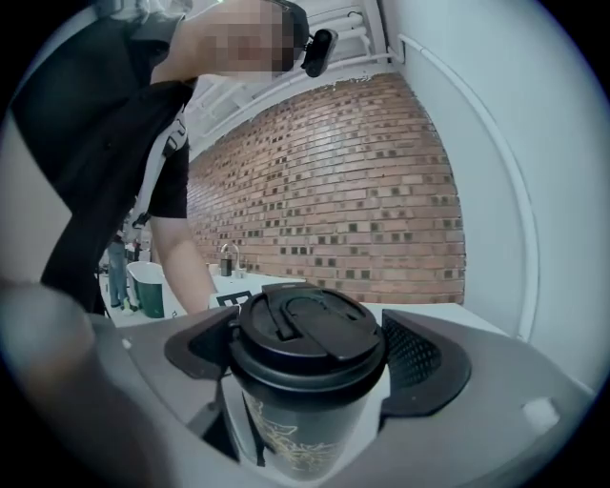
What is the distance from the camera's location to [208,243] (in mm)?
1261

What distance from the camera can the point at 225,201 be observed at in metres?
1.195

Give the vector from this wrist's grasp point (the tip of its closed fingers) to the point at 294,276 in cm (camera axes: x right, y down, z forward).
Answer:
(-8.3, 16.4, 72.5)

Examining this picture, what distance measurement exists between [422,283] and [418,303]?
0.098 metres

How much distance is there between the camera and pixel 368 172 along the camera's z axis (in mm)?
708

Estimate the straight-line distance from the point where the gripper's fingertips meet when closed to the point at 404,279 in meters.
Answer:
0.676

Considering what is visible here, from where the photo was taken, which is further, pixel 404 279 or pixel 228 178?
pixel 228 178

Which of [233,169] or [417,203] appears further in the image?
[233,169]

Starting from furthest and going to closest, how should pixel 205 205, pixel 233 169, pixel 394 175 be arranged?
pixel 205 205, pixel 233 169, pixel 394 175

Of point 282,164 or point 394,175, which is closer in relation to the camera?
point 394,175

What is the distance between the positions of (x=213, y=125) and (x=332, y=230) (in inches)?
89.27

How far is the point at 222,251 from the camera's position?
112.6 centimetres

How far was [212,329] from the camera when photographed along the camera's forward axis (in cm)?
5.7

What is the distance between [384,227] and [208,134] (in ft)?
7.658

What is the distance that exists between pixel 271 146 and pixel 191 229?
1.374 meters

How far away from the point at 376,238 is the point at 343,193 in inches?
11.77

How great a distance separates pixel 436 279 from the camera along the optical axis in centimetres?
52.9

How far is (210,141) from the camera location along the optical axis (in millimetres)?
1578

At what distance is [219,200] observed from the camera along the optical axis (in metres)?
1.239

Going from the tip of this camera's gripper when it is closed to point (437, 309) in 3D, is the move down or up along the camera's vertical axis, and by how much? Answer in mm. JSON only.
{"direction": "down", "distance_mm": 234}

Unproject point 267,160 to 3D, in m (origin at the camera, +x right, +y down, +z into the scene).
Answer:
(-0.328, -0.621, 1.024)

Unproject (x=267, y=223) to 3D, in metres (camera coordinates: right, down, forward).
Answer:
(-0.284, -0.112, 0.953)

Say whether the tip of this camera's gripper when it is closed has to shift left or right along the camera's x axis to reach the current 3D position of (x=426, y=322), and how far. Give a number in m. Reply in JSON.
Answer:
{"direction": "right", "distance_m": 0.069}

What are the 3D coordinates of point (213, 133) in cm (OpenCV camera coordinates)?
(-126.8, -141.3, 145.9)

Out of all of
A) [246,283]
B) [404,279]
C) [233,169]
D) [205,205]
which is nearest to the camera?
[404,279]

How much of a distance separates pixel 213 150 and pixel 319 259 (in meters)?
1.938

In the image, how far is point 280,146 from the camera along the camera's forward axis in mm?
985
